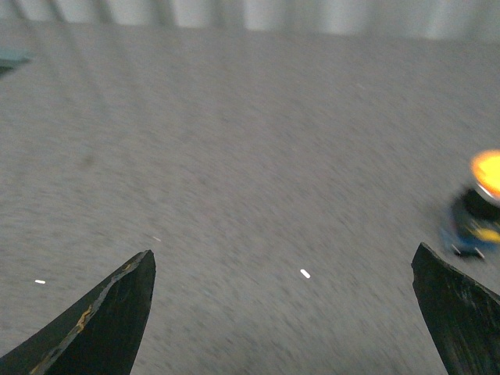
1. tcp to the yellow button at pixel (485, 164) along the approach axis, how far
Roughly 105 mm.
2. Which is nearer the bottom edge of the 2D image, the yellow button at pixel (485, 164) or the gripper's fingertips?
The gripper's fingertips are closer to the bottom edge than the yellow button at pixel (485, 164).
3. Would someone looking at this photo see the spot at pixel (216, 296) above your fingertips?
No.
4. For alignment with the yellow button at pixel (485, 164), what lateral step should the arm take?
Roughly 145 mm right for the yellow button at pixel (485, 164).
